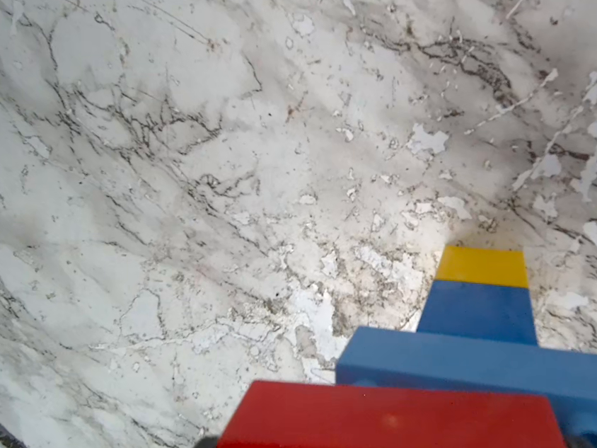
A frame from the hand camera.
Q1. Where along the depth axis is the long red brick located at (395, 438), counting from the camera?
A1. Around 8.0 centimeters.

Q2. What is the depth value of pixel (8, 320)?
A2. 30.0 centimeters, roughly.

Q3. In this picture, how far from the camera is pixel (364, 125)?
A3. 19.4 centimeters from the camera.

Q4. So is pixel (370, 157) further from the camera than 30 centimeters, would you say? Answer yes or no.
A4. no

